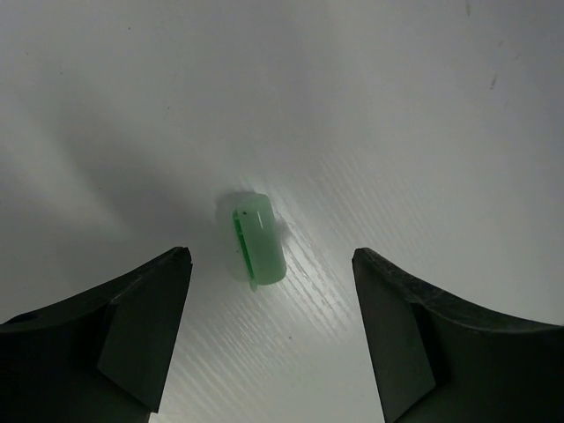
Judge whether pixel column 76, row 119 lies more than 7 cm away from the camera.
yes

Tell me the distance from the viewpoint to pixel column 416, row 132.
20.7 cm

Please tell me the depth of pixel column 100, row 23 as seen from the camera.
13.8 cm

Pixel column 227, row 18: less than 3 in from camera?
no

